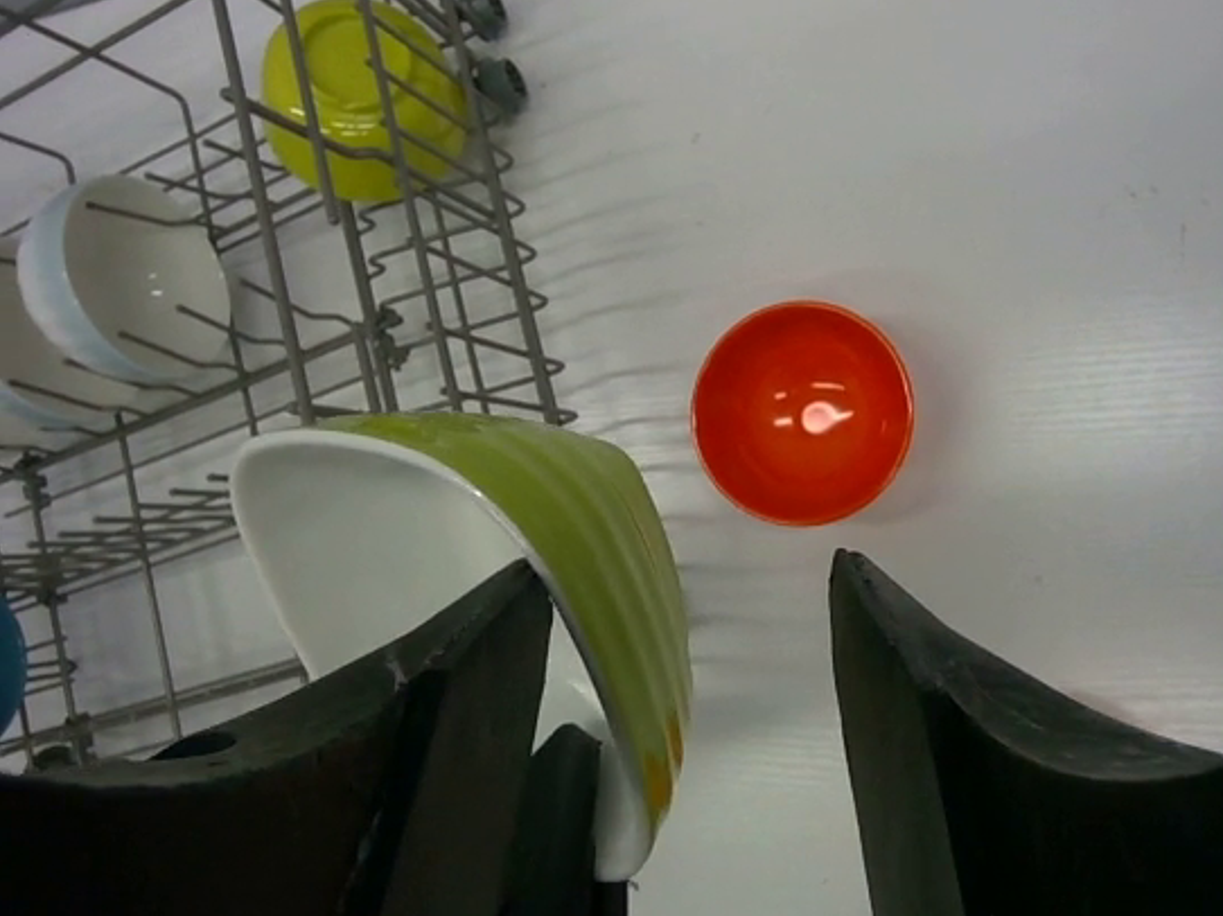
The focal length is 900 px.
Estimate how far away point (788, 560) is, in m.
0.504
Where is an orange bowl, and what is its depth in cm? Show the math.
Position in the image: (802, 409)
Edge pixels: (802, 301), (802, 524)
Apparent span = 524 - 301 = 223 px
Real span ≈ 11.3 cm
Distance = focal length · real span / apparent span = 900 · 11.3 / 223 = 45.6 cm
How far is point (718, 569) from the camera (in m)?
0.516
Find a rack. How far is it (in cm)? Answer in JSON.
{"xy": [391, 258], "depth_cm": 56.4}
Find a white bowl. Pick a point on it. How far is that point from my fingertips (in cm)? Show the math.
Where the fingertips would meet: at (688, 571), depth ≈ 14.9 cm
White bowl: at (111, 256), depth ≈ 49.7 cm
Ahead = object depth - fingertip depth = 49.7 - 14.9 = 34.8 cm
Right of the fingertips ≈ -33.7 cm
Down from the fingertips ≈ -13.2 cm
Straight-line distance = √(ahead² + right² + down²) = √(34.8² + (-33.7)² + (-13.2)²) = 50.2 cm
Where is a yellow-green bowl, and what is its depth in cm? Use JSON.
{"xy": [337, 53], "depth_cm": 45.9}
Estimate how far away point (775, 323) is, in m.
0.460
